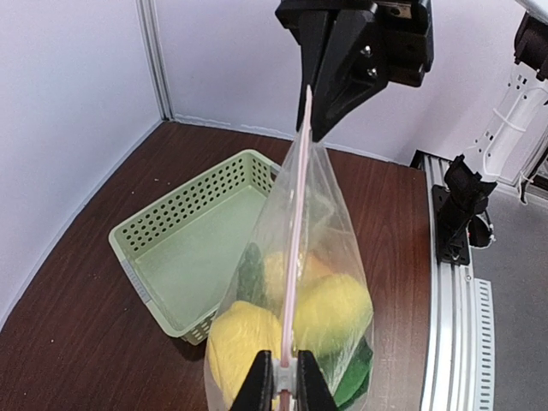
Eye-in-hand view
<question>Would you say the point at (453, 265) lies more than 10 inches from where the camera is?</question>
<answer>Yes.</answer>
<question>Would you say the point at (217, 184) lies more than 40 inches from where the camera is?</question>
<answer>No.</answer>
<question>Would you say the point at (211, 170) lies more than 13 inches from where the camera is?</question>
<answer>Yes.</answer>
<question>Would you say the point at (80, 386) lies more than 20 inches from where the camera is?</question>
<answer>No.</answer>
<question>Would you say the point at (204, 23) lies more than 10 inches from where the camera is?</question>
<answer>Yes.</answer>
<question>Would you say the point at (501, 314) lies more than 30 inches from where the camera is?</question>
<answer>No.</answer>
